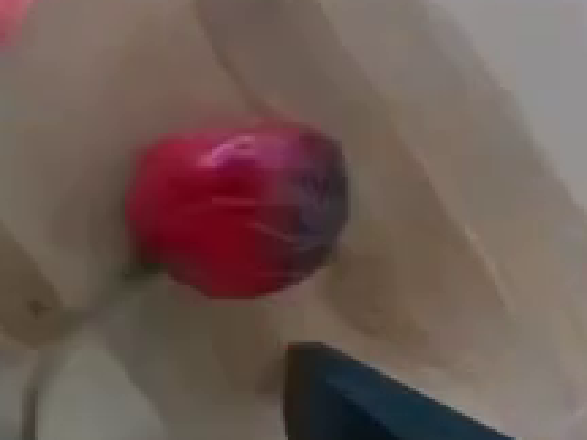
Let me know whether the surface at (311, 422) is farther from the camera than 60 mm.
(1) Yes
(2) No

(1) Yes

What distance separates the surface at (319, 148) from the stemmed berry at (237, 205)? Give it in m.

0.011 m

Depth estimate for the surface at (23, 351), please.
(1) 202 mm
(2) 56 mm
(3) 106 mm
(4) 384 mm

(3) 106 mm

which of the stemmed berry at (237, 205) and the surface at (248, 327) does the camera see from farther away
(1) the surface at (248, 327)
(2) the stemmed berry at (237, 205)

(1) the surface at (248, 327)

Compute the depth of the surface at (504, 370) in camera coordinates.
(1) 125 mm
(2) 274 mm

(1) 125 mm

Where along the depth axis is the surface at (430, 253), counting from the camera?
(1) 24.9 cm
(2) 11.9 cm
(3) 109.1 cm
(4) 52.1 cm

(2) 11.9 cm

